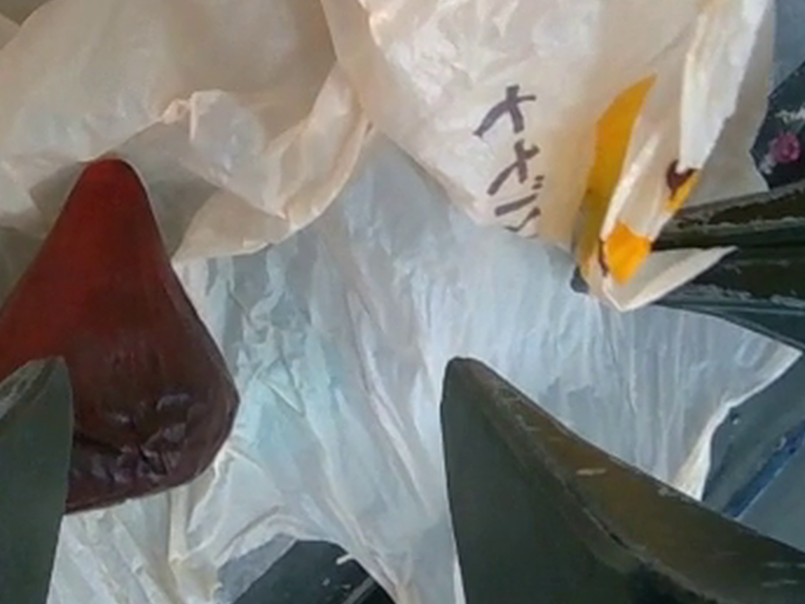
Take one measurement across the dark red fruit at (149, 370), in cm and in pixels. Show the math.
Actual span ≈ 4.6 cm
Edges: (15, 287), (232, 421)
Span in the image = sqrt((232 - 15)^2 + (421 - 287)^2) = 255 px
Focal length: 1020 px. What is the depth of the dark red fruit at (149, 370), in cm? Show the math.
Distance from the camera = focal length * actual span / span in the image = 1020 * 4.6 / 255 = 18.4 cm
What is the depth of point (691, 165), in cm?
13.8
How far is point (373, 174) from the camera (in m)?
0.181
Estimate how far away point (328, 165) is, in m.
0.177
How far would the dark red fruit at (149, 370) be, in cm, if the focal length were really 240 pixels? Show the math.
Distance from the camera = focal length * actual span / span in the image = 240 * 4.6 / 255 = 4.3 cm
